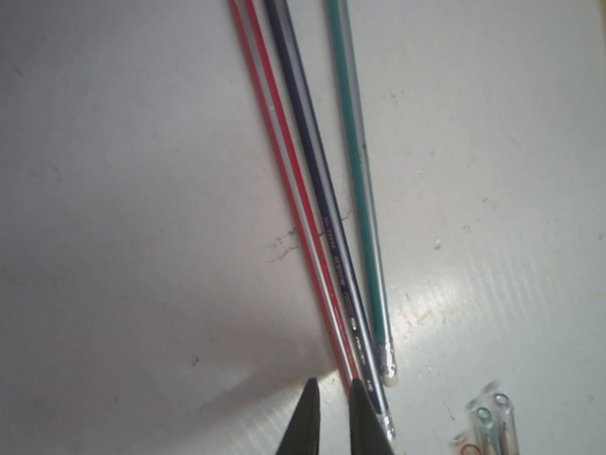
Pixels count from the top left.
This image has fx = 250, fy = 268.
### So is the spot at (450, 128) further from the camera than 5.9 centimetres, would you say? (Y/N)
Y

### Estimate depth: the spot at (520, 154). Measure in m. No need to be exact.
0.11 metres

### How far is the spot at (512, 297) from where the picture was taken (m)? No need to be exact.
0.11 metres

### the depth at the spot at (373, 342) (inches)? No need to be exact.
4 inches

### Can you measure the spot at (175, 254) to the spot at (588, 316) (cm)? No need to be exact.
21 centimetres

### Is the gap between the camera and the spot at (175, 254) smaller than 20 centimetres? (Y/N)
Y

